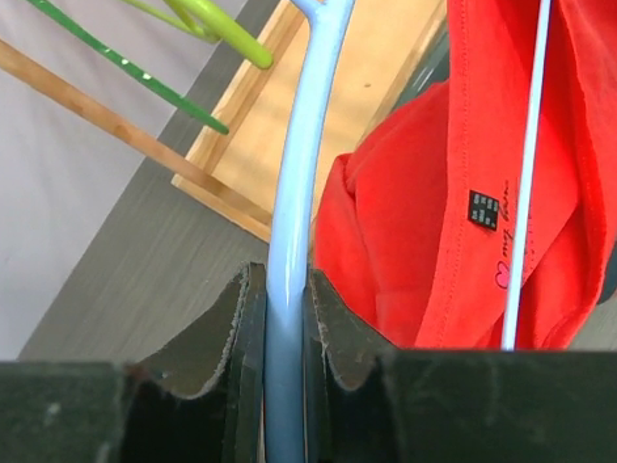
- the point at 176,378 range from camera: 68 millimetres
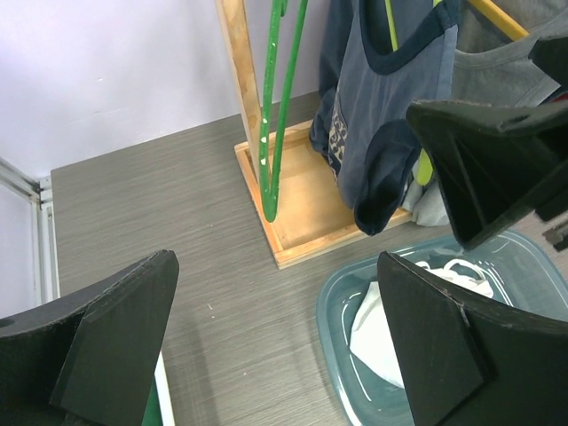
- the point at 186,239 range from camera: 627 millimetres
